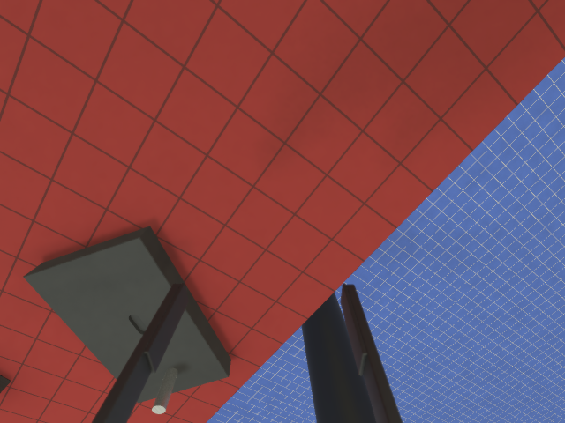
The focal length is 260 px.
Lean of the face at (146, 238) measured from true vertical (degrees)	0
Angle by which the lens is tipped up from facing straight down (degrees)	23
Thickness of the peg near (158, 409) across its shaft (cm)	1.0
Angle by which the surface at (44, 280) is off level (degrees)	0
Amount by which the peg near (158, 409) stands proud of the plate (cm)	3.2
